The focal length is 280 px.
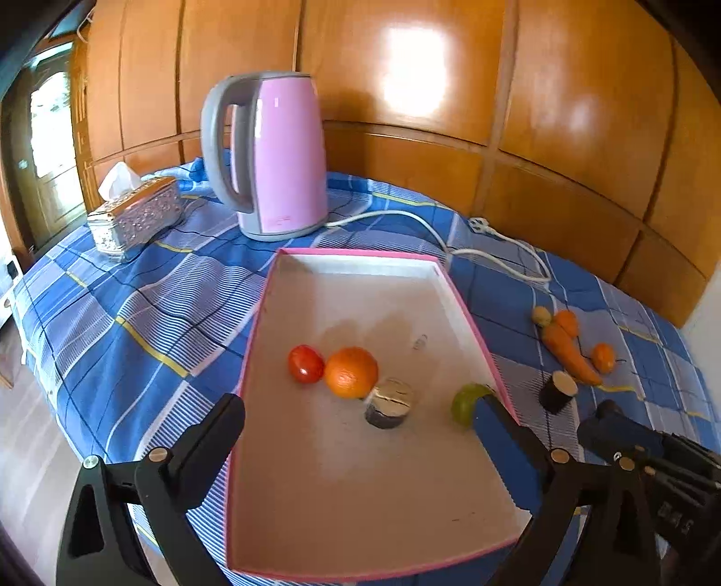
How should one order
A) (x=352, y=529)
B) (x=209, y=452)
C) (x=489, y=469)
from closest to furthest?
1. (x=209, y=452)
2. (x=352, y=529)
3. (x=489, y=469)

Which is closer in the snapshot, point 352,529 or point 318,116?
point 352,529

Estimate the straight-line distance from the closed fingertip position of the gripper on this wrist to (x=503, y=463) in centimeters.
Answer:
7.7

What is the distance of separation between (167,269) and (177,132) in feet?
1.733

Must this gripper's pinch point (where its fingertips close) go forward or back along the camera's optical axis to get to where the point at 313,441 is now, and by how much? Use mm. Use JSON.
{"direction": "forward", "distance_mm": 43}

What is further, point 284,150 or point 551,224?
point 551,224

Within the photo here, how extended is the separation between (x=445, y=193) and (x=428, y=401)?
41.3cm

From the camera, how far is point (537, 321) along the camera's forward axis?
0.945 ft

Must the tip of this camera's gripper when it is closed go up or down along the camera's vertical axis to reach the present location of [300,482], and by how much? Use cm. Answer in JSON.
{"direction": "down", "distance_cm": 7.3}

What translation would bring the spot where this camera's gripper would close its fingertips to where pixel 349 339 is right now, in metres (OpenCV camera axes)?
(-0.007, -0.012, 0.116)

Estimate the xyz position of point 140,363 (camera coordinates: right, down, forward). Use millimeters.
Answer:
(-204, 47, 197)

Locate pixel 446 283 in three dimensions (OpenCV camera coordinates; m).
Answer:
(0.095, -0.033, 0.286)

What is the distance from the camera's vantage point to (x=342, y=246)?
14.07 inches

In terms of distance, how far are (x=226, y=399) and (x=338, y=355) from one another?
0.106m

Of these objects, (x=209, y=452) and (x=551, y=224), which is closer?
(x=209, y=452)

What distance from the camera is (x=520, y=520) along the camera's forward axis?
0.128 metres

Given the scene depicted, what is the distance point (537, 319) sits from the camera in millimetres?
289

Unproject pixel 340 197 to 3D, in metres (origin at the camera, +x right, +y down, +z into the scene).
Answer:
(-0.033, -0.225, 0.502)

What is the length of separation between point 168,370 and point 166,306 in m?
0.105

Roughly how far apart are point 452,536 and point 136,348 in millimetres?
310

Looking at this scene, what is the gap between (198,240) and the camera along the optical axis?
14.75 inches

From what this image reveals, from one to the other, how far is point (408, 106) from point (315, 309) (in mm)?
404

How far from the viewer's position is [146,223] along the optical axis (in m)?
0.352

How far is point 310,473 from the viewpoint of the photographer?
0.511ft

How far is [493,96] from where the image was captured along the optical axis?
12.67 inches

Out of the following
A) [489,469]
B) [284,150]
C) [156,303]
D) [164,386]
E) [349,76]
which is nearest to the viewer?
[489,469]

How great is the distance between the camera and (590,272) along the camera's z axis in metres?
0.439
